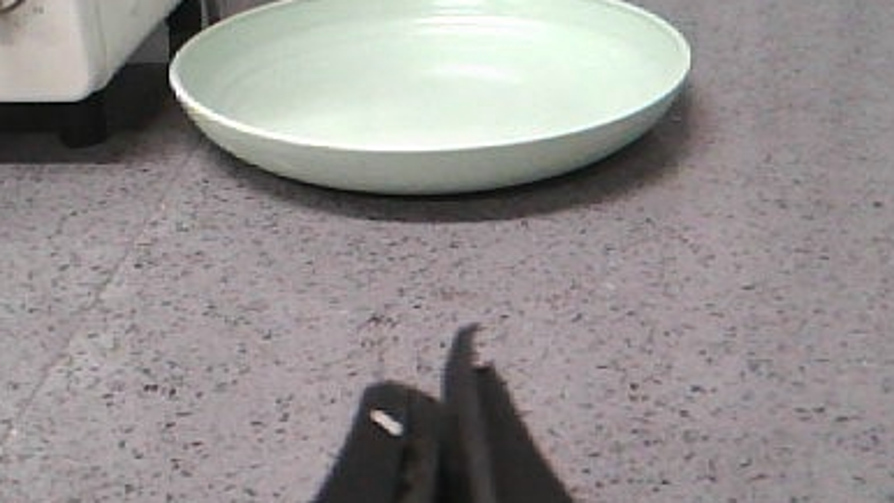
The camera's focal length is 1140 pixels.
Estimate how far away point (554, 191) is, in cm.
38.6
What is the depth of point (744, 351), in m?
0.295
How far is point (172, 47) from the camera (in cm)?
53.6
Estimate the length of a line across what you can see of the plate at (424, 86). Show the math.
Real span ≈ 18.5 cm
Opposite edges: (174, 88), (677, 88)
Span in pixels = 677 - 174 = 503 px
